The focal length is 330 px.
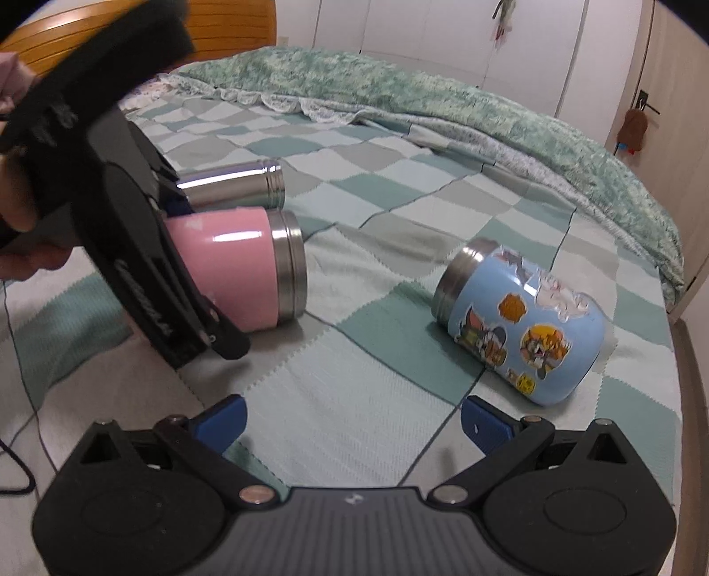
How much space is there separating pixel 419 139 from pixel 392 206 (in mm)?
325

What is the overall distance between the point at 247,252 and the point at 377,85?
78.8cm

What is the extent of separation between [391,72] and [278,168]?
2.310ft

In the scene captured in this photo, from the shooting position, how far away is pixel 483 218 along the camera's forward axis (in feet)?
1.329

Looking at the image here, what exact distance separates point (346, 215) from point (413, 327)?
169 millimetres

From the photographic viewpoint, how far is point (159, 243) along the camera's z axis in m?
0.119

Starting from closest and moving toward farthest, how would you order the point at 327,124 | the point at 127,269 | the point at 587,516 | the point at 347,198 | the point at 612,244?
1. the point at 587,516
2. the point at 127,269
3. the point at 347,198
4. the point at 612,244
5. the point at 327,124

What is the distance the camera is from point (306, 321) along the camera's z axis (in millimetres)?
231

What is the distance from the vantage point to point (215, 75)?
0.915 meters

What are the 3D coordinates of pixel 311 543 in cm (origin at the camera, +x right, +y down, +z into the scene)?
(-0.7, 3.5, 4.3)

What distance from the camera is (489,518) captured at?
47mm

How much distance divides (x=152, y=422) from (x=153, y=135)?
69.6 centimetres

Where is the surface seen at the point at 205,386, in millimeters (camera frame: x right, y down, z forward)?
(-89, 39, 179)

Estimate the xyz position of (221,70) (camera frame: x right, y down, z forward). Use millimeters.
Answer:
(-525, -977, 933)

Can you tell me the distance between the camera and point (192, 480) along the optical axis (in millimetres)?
56

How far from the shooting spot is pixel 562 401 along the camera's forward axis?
0.199 metres

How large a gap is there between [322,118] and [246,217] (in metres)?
0.654

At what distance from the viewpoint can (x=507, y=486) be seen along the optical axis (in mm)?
55

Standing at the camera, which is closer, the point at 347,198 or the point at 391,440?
the point at 391,440

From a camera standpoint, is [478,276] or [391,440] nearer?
[391,440]

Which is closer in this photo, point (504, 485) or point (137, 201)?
point (504, 485)

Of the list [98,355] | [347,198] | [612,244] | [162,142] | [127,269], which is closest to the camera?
[127,269]

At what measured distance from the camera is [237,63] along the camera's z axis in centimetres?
94.5
